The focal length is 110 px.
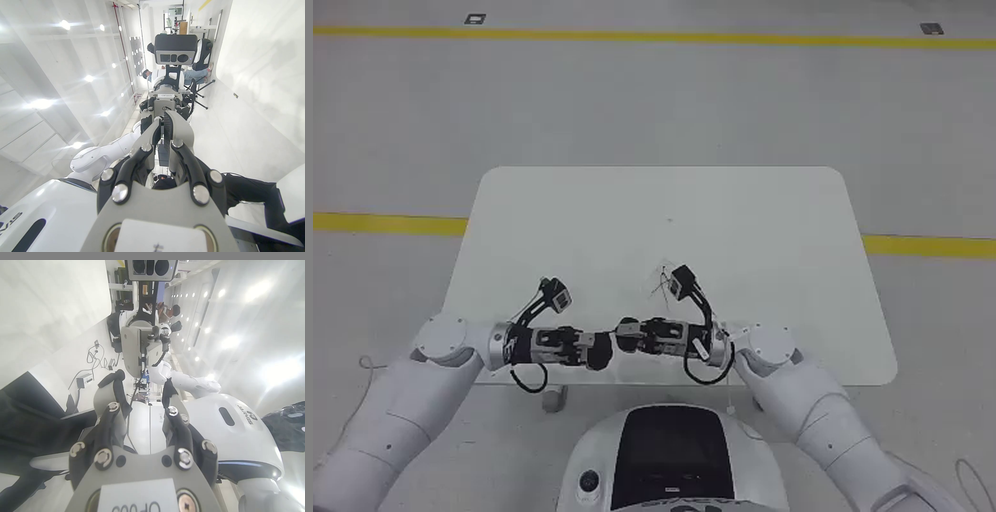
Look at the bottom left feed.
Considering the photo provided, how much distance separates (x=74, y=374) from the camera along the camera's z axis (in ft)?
4.00

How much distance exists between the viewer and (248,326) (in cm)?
353.1

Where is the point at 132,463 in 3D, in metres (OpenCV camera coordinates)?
(-0.008, 0.044, 0.060)

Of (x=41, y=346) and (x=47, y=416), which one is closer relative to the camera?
(x=41, y=346)

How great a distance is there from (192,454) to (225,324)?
5.75m

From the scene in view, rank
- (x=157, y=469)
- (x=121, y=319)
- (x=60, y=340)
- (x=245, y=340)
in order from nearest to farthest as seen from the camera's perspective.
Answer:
(x=157, y=469)
(x=60, y=340)
(x=121, y=319)
(x=245, y=340)

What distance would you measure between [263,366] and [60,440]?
479.9 centimetres

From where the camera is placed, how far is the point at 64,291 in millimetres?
247

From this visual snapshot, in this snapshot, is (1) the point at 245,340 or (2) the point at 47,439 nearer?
(2) the point at 47,439

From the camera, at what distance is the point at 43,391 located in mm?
510

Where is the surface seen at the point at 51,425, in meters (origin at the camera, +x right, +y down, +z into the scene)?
(-0.480, 0.205, 0.534)

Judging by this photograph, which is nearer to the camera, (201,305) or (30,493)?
(30,493)

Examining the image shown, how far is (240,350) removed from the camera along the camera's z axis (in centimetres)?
380.5

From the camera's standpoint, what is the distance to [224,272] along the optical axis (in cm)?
414.1

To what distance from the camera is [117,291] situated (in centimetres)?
238.0

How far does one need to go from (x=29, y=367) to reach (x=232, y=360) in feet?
17.52

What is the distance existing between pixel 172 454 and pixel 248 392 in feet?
16.11

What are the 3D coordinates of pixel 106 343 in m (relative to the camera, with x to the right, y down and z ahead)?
(-0.769, -0.799, 2.032)

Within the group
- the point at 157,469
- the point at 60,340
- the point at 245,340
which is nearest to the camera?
the point at 157,469

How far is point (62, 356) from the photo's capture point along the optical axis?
1045 millimetres

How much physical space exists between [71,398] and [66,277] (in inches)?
26.08

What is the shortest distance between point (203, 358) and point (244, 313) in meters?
2.14

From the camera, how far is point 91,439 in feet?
0.26
